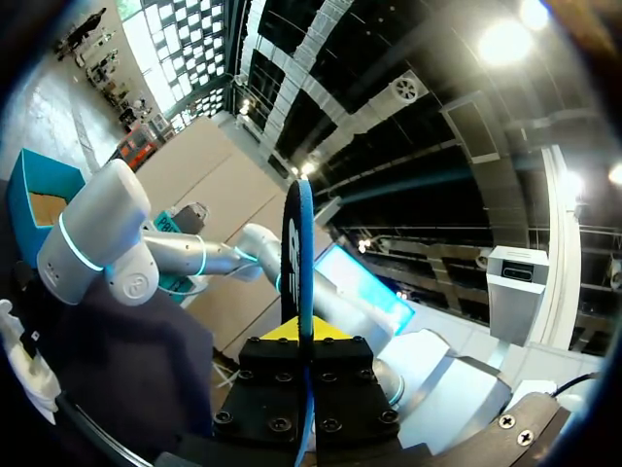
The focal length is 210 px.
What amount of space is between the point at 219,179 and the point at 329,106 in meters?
4.119

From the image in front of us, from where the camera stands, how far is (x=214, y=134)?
6.960ft

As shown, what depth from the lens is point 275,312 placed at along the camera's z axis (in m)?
2.077

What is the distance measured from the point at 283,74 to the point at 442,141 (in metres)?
4.820

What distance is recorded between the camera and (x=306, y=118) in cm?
563.9

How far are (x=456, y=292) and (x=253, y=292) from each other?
7145mm

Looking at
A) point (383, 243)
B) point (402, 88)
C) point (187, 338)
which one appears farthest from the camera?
point (383, 243)

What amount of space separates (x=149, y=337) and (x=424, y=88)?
16.022 feet

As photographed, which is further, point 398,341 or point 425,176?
point 425,176

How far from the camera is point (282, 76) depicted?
479.3cm

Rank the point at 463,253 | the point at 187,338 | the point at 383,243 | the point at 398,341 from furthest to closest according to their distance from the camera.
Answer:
the point at 383,243 > the point at 463,253 > the point at 187,338 > the point at 398,341

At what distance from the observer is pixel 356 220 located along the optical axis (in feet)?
24.687

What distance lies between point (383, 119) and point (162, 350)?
5.185 meters

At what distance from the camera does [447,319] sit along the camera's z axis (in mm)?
2102

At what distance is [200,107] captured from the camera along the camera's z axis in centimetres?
605.2

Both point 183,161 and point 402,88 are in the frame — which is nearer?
point 183,161

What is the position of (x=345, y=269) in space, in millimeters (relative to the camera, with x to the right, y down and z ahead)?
(341, 297, 1909)

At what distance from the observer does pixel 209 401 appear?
44.6 centimetres

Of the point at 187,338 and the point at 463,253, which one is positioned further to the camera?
the point at 463,253

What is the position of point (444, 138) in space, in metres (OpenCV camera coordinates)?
(2.929, -2.160, 3.361)

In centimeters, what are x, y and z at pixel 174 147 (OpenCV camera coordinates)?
(-167.3, -112.8, 196.7)

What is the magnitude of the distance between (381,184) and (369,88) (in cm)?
281.6

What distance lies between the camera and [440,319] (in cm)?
218.4
